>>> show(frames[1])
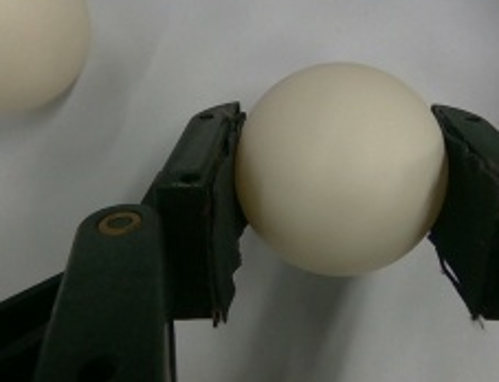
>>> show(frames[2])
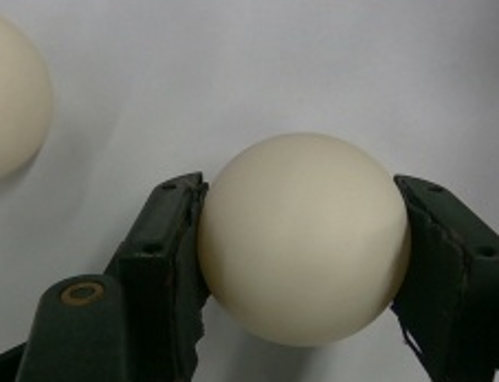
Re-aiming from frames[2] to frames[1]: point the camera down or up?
Down
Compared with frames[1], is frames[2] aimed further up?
Yes
